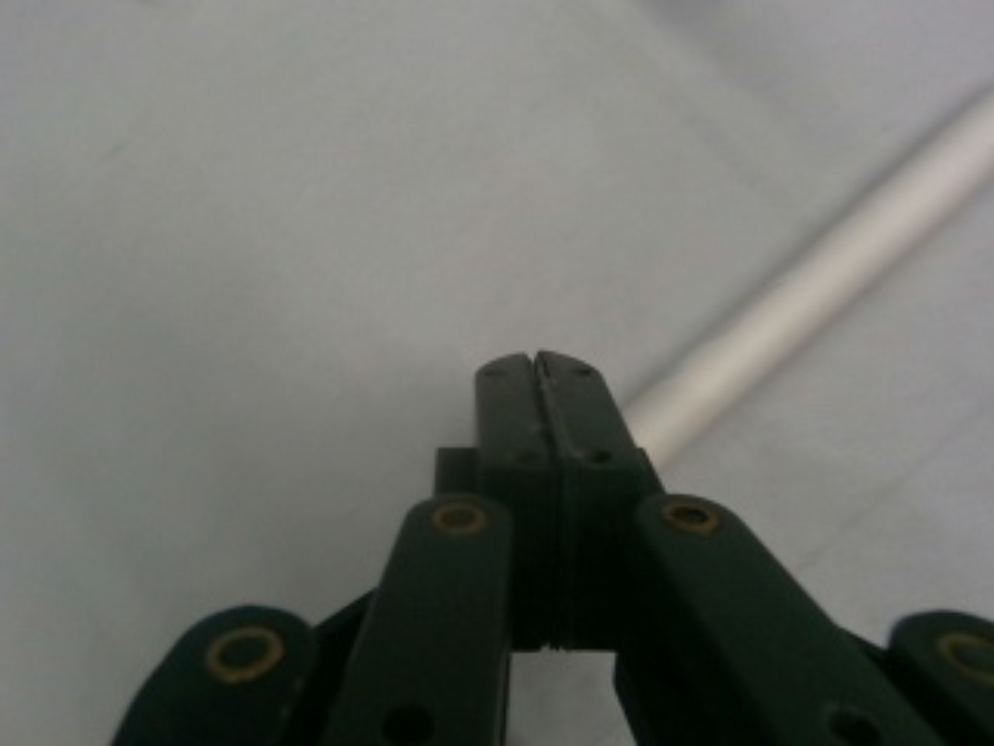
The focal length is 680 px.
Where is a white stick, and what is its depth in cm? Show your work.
Position in the image: (976, 144)
Edge pixels: (834, 224), (877, 273)
Size in pixels = sqrt((877 - 834)^2 + (273 - 224)^2) = 65 px
Actual size ≈ 1.3 cm
Distance = focal length * actual size / size in pixels = 680 * 1.3 / 65 = 13.6 cm
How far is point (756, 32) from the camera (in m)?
0.147
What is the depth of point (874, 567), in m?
0.124
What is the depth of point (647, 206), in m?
0.141
